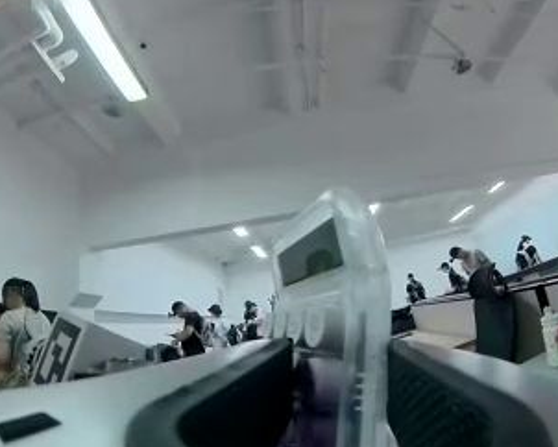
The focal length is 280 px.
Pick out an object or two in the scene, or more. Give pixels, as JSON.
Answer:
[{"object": "calculator", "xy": [337, 366]}]

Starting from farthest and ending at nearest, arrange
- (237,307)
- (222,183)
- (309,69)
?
(237,307) → (222,183) → (309,69)

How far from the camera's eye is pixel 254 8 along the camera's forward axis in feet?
6.227

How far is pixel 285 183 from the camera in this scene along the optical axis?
9.301 feet

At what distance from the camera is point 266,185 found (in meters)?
2.858

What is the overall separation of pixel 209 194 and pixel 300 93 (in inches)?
56.18

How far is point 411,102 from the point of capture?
2.929 m

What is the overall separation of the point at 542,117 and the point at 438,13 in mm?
2345

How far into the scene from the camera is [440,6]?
1733 mm

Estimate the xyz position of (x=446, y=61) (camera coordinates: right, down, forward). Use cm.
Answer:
(191.9, -193.9, 256.2)

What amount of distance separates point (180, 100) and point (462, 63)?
2803 millimetres

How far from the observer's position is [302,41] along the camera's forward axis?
6.951 feet

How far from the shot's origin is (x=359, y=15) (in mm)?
2102

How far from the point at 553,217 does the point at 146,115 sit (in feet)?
21.867

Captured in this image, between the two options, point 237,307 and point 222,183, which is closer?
point 222,183

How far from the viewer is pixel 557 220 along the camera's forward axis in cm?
359.7

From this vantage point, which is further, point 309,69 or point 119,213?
point 119,213

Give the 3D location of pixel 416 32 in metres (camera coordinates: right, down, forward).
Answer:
(1.323, -1.964, 2.197)
